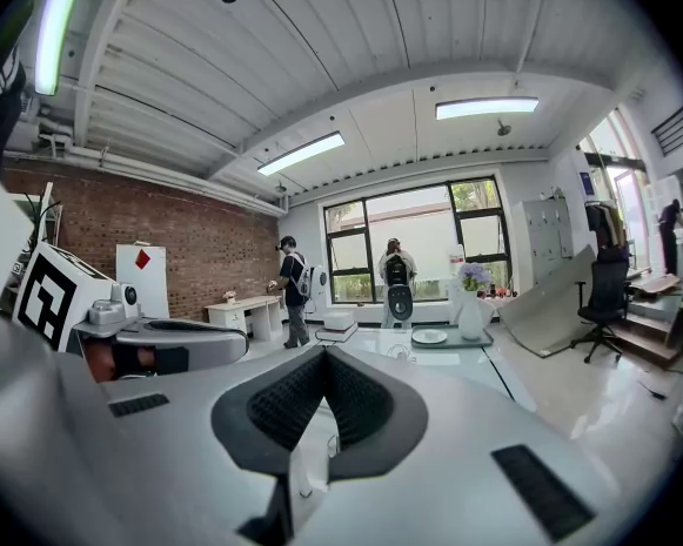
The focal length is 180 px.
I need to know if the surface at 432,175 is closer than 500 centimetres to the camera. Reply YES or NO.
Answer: YES.
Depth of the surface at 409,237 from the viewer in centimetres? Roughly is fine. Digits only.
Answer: 338
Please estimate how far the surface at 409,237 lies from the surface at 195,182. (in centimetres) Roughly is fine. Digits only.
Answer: 381
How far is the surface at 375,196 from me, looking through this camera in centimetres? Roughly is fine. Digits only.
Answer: 355
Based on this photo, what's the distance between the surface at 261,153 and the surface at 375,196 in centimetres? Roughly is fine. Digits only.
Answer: 236
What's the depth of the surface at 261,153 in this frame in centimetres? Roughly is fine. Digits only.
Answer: 218
